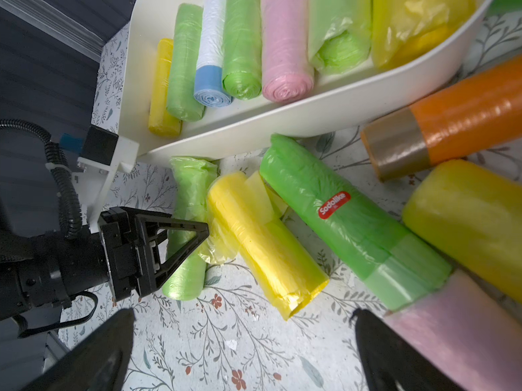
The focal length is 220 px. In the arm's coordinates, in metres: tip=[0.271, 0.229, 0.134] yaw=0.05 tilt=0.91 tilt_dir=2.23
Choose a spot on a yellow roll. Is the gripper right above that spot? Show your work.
Yellow roll: at (292, 279)
Spot straight below the gripper: (318, 294)
Offset right in the image ≈ -0.015 m
Offset up in the image ≈ 0.010 m
Image right, in the arm's axes = (cos(yaw), sin(yaw)) = (cos(0.05), sin(0.05)) = (0.999, 0.050)
Image up, in the arm's axes = (-sin(yaw), cos(yaw)) = (-0.050, 0.999)
Move = offset right * image right + offset up * image up = -0.015 * (0.999, 0.050) + 0.010 * (-0.050, 0.999) = (-0.015, 0.009) m
Target = tip + move = (0.271, 0.229) + (-0.015, 0.009) = (0.256, 0.238) m
Length of the move = sqrt((-0.015)^2 + 0.009^2) = 0.017 m
Lined up (within 0.02 m)? 0.017 < 0.02, so yes
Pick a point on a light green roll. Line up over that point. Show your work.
Light green roll: at (186, 108)
Spot straight below the gripper: (318, 294)
Offset right in the image ≈ -0.152 m
Offset up in the image ≈ 0.195 m
Image right, in the arm's axes = (cos(yaw), sin(yaw)) = (cos(0.05), sin(0.05)) = (0.999, 0.050)
Image up, in the arm's axes = (-sin(yaw), cos(yaw)) = (-0.050, 0.999)
Move = offset right * image right + offset up * image up = -0.152 * (0.999, 0.050) + 0.195 * (-0.050, 0.999) = (-0.162, 0.187) m
Target = tip + move = (0.271, 0.229) + (-0.162, 0.187) = (0.109, 0.416) m
Length of the move = sqrt((-0.162)^2 + 0.187^2) = 0.247 m
Lined up before the move (within 0.02 m)? 0.247 >= 0.02, so no
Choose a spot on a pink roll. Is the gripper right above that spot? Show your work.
Pink roll: at (288, 71)
Spot straight below the gripper: (318, 294)
Offset right in the image ≈ -0.008 m
Offset up in the image ≈ 0.172 m
Image right, in the arm's axes = (cos(yaw), sin(yaw)) = (cos(0.05), sin(0.05)) = (0.999, 0.050)
Image up, in the arm's axes = (-sin(yaw), cos(yaw)) = (-0.050, 0.999)
Move = offset right * image right + offset up * image up = -0.008 * (0.999, 0.050) + 0.172 * (-0.050, 0.999) = (-0.017, 0.171) m
Target = tip + move = (0.271, 0.229) + (-0.017, 0.171) = (0.254, 0.400) m
Length of the move = sqrt((-0.017)^2 + 0.171^2) = 0.172 m
Lined up (within 0.02 m)? 0.172 >= 0.02, so no
